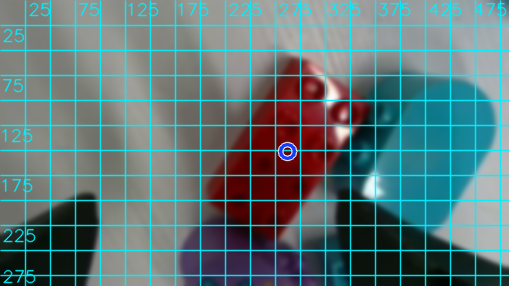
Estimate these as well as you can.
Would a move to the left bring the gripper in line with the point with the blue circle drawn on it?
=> no
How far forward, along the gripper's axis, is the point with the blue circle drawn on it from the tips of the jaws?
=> Approx. 23mm.
